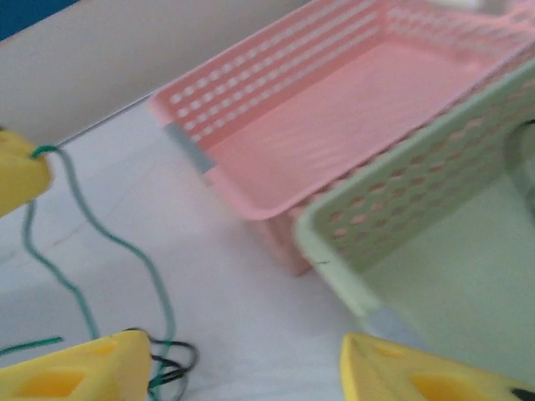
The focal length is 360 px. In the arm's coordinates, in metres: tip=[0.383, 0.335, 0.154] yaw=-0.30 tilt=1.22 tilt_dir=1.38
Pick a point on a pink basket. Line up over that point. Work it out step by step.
Pink basket: pixel (300, 104)
Where the gripper would land: below the picture
Gap right in the picture ~ 0.026 m
Gap up in the picture ~ 0.316 m
Picture right, in the arm's axes = (cos(yaw), sin(yaw)) = (cos(-0.30), sin(-0.30)) = (0.955, -0.296)
Picture up, in the arm's axes = (-sin(yaw), cos(yaw)) = (0.296, 0.955)
Move = gap right * picture right + gap up * picture up = 0.026 * (0.955, -0.296) + 0.316 * (0.296, 0.955) = (0.118, 0.294) m
Goal = tip + move = (0.383, 0.335) + (0.118, 0.294) = (0.501, 0.629) m
Length of the move = sqrt(0.118**2 + 0.294**2) = 0.317 m
Lined up already (within 0.02 m)? 0.317 >= 0.02, so no
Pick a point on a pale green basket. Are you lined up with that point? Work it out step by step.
Pale green basket: pixel (423, 178)
Where the gripper would land: below the picture
Gap right in the picture ~ 0.090 m
Gap up in the picture ~ 0.126 m
Picture right, in the arm's axes = (cos(yaw), sin(yaw)) = (cos(-0.30), sin(-0.30)) = (0.955, -0.296)
Picture up, in the arm's axes = (-sin(yaw), cos(yaw)) = (0.296, 0.955)
Move = gap right * picture right + gap up * picture up = 0.090 * (0.955, -0.296) + 0.126 * (0.296, 0.955) = (0.123, 0.094) m
Goal = tip + move = (0.383, 0.335) + (0.123, 0.094) = (0.506, 0.429) m
Length of the move = sqrt(0.123**2 + 0.094**2) = 0.155 m
Lined up (within 0.02 m)? 0.155 >= 0.02, so no
